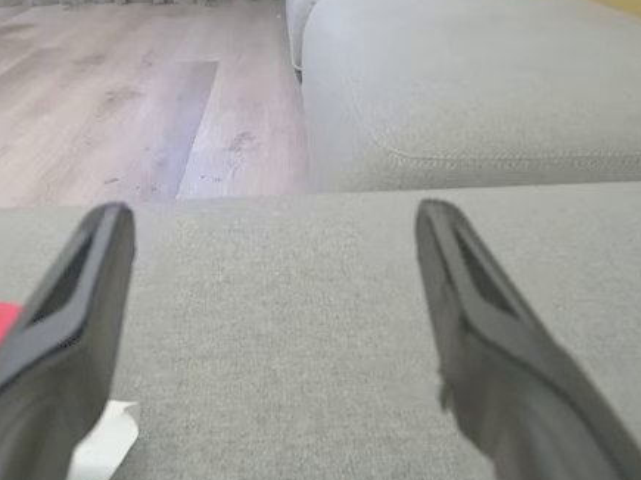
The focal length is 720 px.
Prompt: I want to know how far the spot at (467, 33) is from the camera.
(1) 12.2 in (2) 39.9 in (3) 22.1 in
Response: 2

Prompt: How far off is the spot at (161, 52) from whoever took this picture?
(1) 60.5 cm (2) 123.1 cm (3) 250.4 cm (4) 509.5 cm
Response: 3

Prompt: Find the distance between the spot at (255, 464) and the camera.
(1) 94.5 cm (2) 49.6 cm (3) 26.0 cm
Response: 3

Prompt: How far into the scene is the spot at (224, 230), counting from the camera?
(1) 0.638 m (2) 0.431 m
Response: 2

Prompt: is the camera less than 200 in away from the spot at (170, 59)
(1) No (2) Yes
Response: 2

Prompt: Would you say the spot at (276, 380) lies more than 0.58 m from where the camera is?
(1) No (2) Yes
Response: 1

